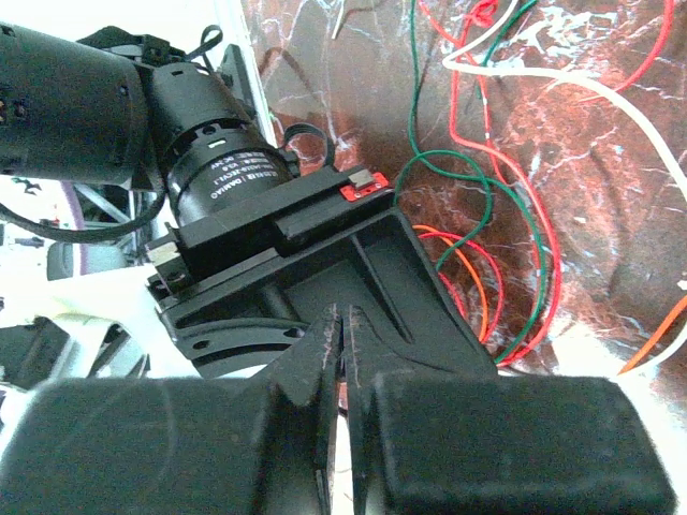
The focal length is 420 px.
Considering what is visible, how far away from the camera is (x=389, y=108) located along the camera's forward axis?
0.25m

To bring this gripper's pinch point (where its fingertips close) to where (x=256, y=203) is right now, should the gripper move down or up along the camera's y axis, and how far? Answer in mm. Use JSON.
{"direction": "up", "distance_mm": 38}

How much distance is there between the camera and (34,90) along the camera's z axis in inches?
5.63

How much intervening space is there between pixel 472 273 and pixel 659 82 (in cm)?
9.8

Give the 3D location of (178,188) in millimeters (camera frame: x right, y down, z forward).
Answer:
(-70, -30, 176)

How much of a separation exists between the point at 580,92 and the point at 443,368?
0.12 m

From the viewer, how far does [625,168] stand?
147 millimetres

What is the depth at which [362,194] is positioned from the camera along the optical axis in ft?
0.51

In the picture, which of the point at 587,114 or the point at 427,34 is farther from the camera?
the point at 427,34

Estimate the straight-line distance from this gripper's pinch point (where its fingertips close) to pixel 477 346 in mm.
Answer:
57

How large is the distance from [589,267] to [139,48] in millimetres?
227

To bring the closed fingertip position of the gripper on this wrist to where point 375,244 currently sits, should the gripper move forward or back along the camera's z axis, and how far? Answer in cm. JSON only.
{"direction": "forward", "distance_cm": 2.0}

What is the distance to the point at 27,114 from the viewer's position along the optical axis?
0.14 metres

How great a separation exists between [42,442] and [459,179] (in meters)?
0.20

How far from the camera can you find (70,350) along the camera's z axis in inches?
5.70

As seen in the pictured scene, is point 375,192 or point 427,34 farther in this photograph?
point 427,34

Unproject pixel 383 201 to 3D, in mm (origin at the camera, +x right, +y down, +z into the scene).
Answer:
(14, -23, 161)

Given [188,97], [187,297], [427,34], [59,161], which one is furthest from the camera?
[427,34]

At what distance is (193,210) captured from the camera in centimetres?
16.7

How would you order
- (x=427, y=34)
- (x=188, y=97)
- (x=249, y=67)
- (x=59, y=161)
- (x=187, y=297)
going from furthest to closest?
(x=249, y=67), (x=427, y=34), (x=188, y=97), (x=59, y=161), (x=187, y=297)

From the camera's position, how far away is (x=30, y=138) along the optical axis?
0.489 feet

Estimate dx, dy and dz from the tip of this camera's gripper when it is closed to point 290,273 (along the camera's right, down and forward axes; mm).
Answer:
(-14, -14, 2)

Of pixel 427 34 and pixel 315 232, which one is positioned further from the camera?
pixel 427 34

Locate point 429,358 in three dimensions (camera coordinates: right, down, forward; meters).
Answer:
(0.030, 0.036, 0.153)

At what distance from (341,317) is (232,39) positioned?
424 mm

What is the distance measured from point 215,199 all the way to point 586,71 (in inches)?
5.88

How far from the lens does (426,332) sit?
157 millimetres
